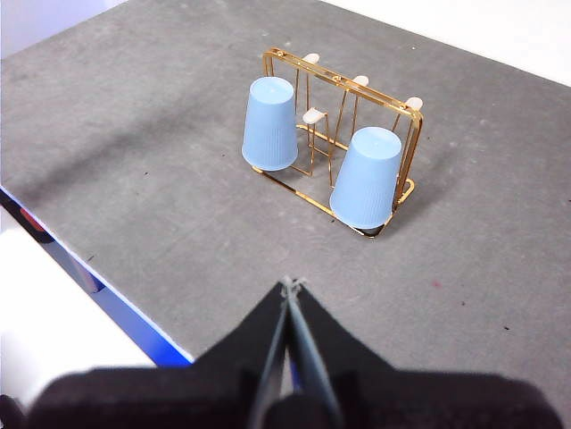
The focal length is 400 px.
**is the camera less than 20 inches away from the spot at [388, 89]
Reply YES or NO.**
NO

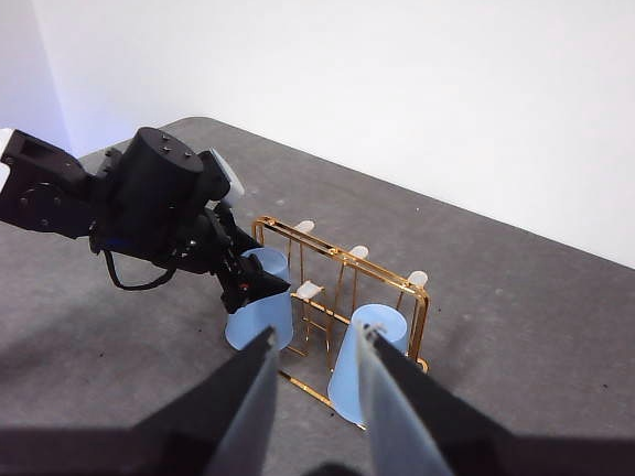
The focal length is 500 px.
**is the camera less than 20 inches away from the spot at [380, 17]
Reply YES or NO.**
NO

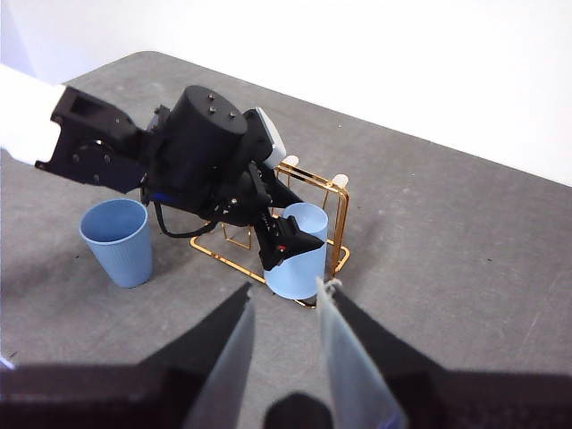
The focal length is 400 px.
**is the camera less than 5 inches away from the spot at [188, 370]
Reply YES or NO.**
YES

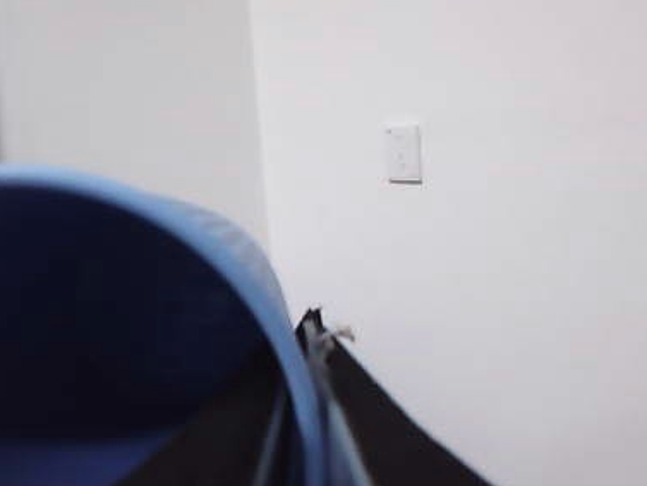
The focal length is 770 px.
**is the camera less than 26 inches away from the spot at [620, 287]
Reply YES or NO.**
NO

